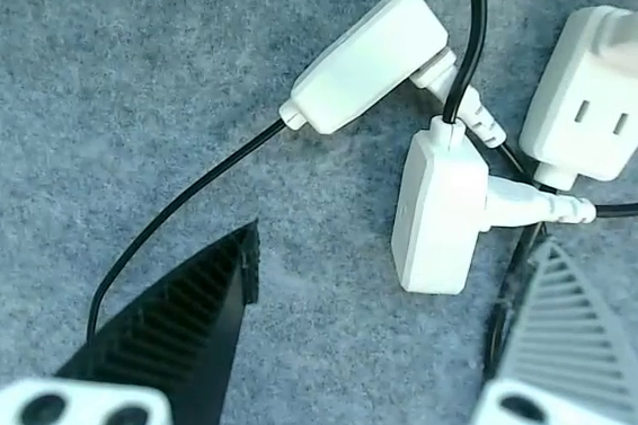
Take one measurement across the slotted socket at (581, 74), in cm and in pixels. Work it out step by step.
Actual size ≈ 5.3 cm
Edges: (581, 9), (581, 175)
Size in pixels = 175 − 9 = 166 px
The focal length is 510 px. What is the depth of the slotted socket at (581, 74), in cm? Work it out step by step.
Distance = focal length × actual size / size in pixels = 510 × 5.3 / 166 = 16.3 cm
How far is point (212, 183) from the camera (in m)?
0.204
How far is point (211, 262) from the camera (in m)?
0.117
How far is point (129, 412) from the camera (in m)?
0.074
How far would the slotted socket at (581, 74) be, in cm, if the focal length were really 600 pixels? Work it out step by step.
Distance = focal length × actual size / size in pixels = 600 × 5.3 / 166 = 19.2 cm
